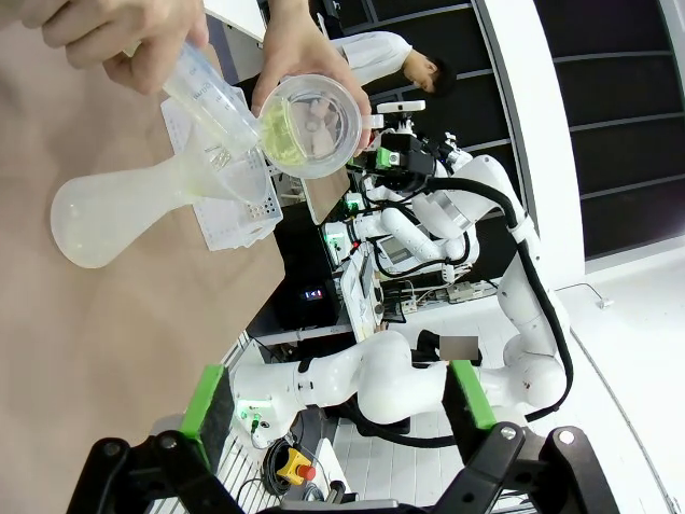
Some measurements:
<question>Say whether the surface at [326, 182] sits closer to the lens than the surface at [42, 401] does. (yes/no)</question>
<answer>No.</answer>
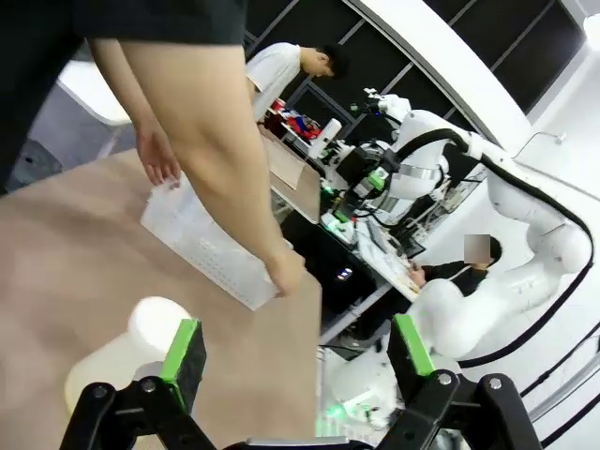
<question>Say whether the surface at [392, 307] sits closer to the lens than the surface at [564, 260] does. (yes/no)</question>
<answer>No.</answer>
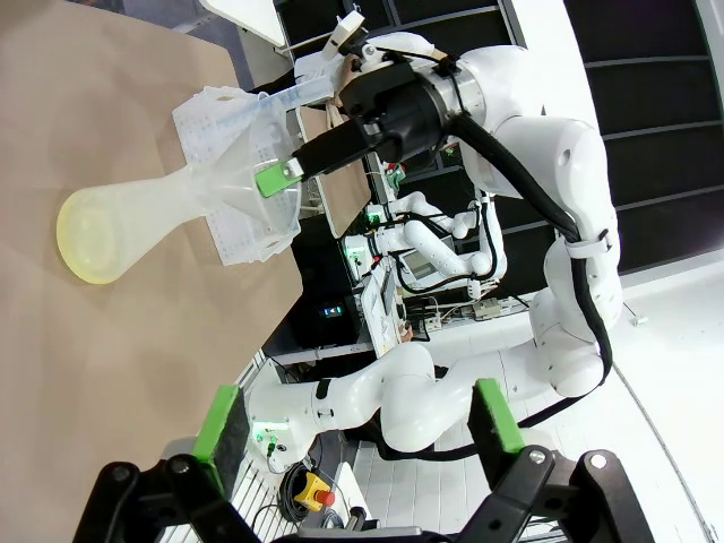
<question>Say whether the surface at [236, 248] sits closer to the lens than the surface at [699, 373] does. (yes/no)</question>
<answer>Yes.</answer>
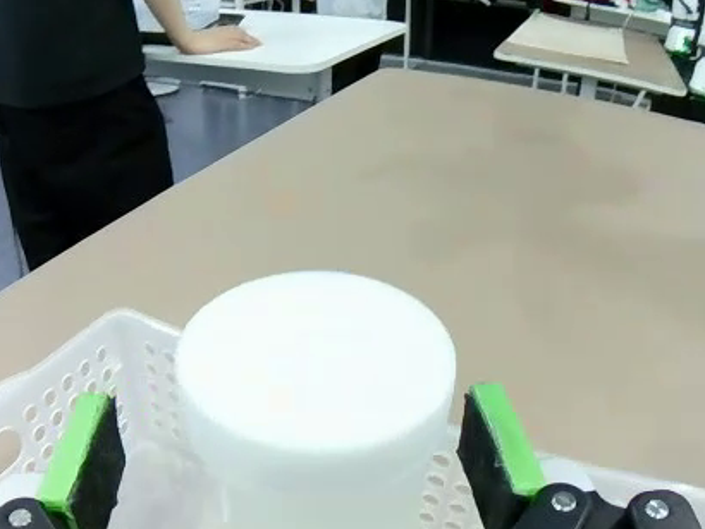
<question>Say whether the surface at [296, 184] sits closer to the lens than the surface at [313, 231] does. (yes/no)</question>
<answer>No.</answer>
